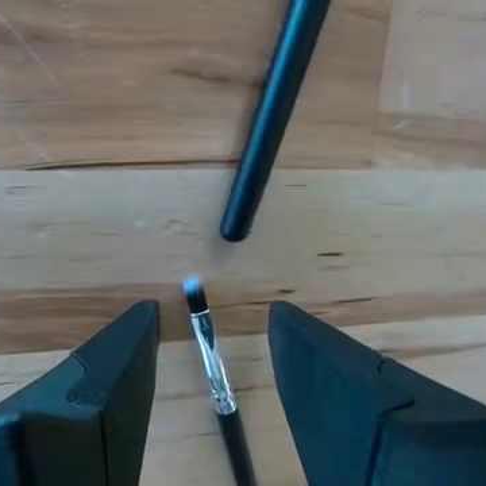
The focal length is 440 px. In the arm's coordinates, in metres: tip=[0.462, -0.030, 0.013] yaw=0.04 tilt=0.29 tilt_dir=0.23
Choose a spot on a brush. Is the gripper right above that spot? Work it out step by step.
Brush: pixel (226, 411)
Where the gripper would land: (220, 324)
Offset right in the image ≈ 0.000 m
Offset up in the image ≈ -0.023 m
Image right, in the arm's axes = (cos(yaw), sin(yaw)) = (cos(0.04), sin(0.04)) = (0.999, 0.040)
Image up, in the arm's axes = (-sin(yaw), cos(yaw)) = (-0.040, 0.999)
Move = offset right × image right + offset up × image up = 0.000 × (0.999, 0.040) + (-0.023) × (-0.040, 0.999) = (0.001, -0.023) m
New position = tip + move = (0.462, -0.030) + (0.001, -0.023) = (0.463, -0.053) m
Distance to move = √(0.001² + (-0.023)²) = 0.023 m
Lined up (within 0.02 m)? 0.023 ≥ 0.02, so no
